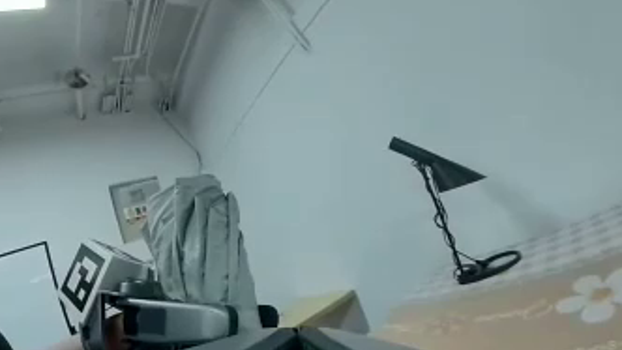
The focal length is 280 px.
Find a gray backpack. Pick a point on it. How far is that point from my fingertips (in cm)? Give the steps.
Where the fingertips would meet: at (281, 321), depth ≈ 10.7 cm
Gray backpack: at (197, 247), depth ≈ 22.3 cm
Forward = object depth − fingertip depth = 22.3 − 10.7 = 11.6 cm
Right of the fingertips ≈ -7.7 cm
Down from the fingertips ≈ -0.4 cm
Distance = √(forward² + right² + down²) = √(11.6² + (-7.7)² + (-0.4)²) = 13.9 cm
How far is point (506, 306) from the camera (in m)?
0.53
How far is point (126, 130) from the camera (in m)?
2.59
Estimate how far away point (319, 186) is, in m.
1.65
